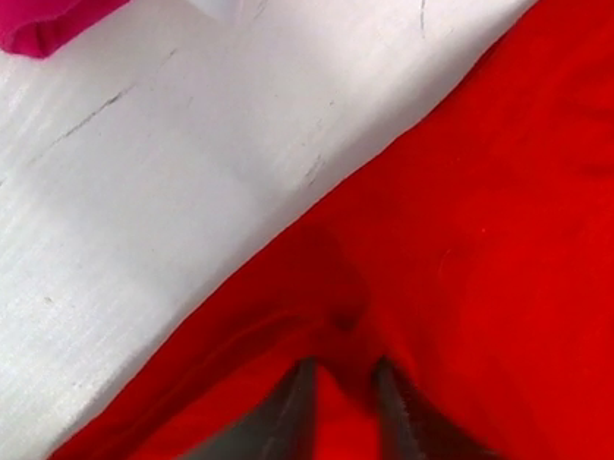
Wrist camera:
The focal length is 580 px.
(1) How far is the cloth located at (579, 252) from the end of the gripper fingers? A rough figure will do. Tell me briefly.
Solution: Right now, the cloth located at (579, 252) is 10 cm from the gripper tips.
